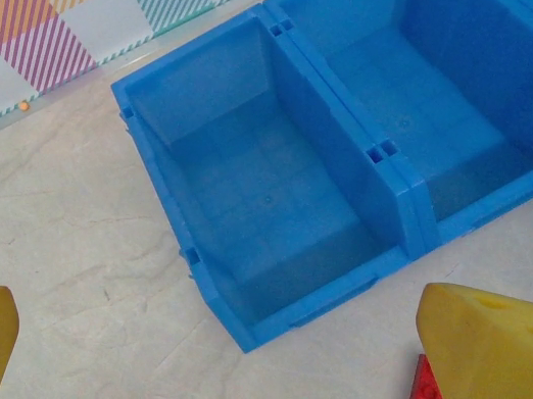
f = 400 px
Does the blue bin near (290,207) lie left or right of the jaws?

Right.

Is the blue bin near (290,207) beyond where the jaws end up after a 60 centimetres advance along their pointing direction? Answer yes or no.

No.

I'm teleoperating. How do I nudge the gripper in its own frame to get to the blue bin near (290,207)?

Right 7.4 centimetres / down 14.0 centimetres / forward 25.3 centimetres.

